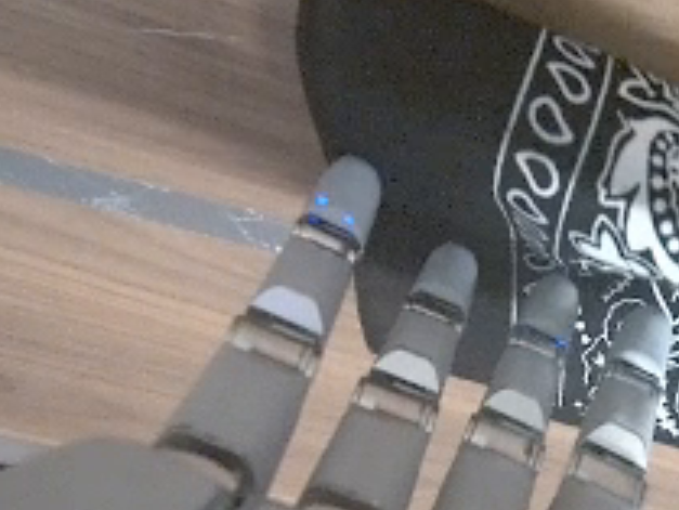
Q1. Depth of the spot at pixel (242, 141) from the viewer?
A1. Approx. 226 mm.

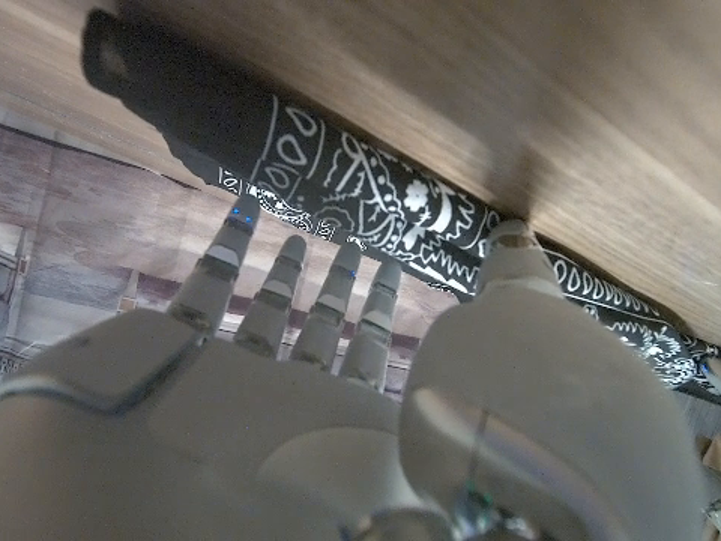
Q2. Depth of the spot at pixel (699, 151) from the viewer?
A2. Approx. 70 mm.

